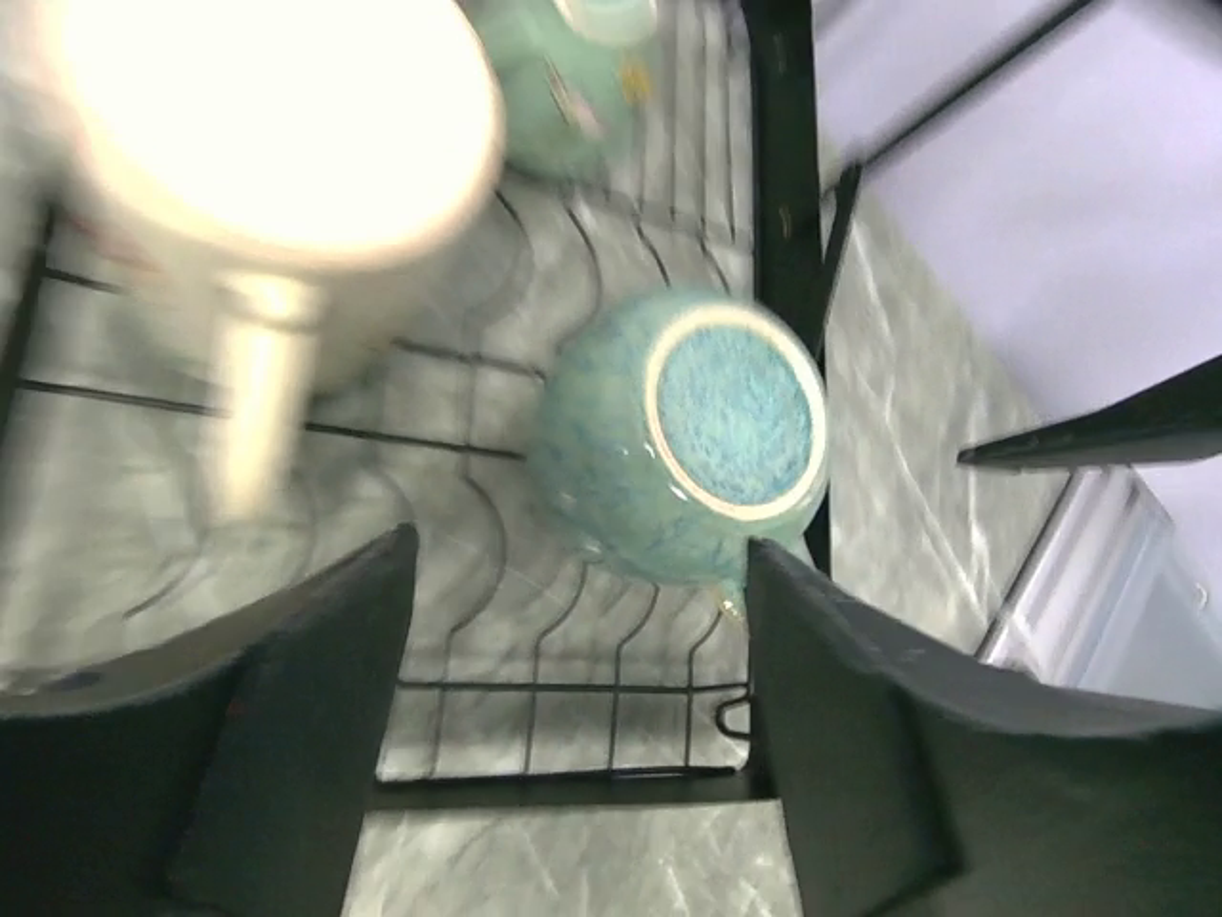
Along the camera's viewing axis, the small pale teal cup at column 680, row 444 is 231 mm out.
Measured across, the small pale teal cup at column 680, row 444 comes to 99 mm.
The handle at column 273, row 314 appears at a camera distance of 174 mm.
